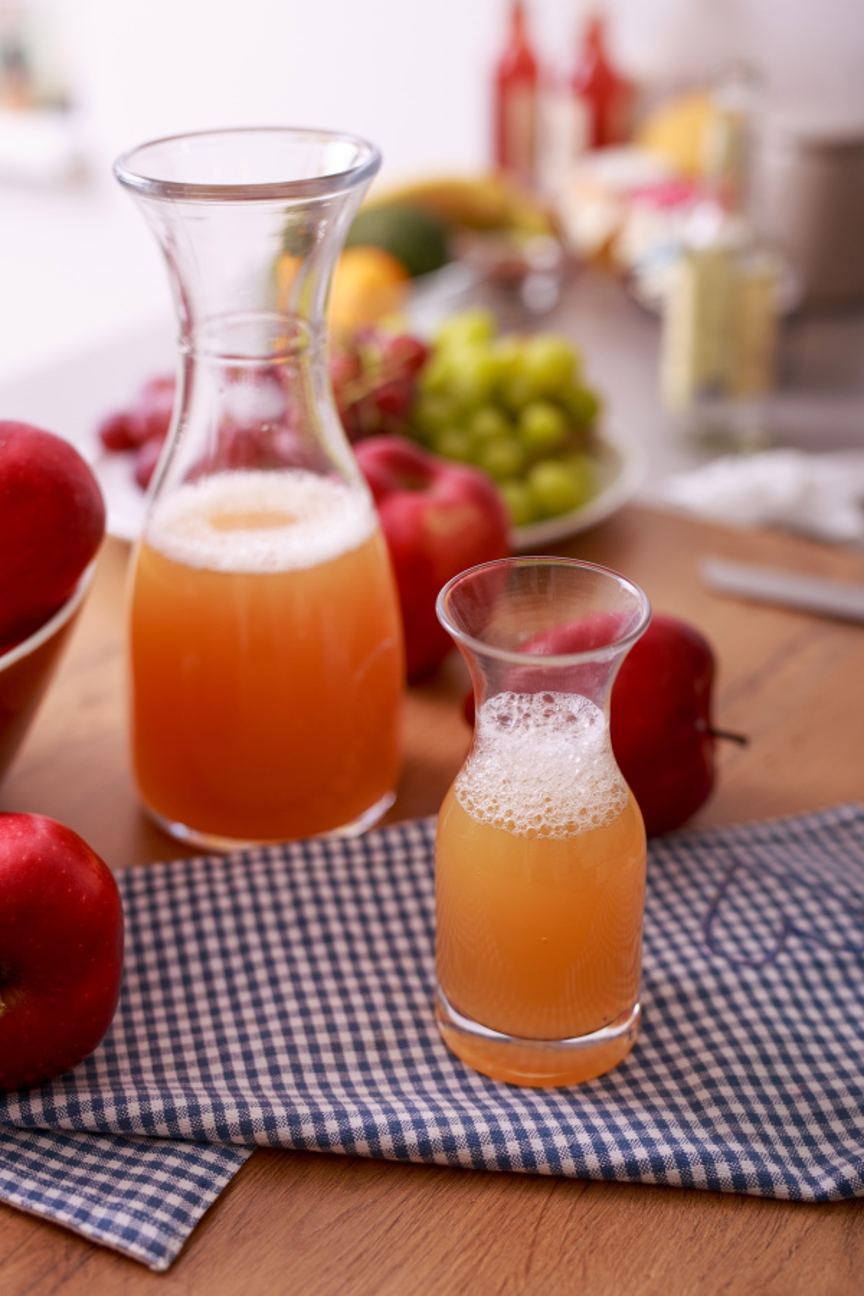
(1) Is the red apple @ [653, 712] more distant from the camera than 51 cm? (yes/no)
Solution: Yes
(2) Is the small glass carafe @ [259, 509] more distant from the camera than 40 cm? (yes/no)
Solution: Yes
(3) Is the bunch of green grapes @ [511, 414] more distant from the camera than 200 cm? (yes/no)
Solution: No
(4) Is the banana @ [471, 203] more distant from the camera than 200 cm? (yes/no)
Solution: No
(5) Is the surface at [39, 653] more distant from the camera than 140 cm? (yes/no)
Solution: No
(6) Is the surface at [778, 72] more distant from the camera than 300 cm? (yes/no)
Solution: No
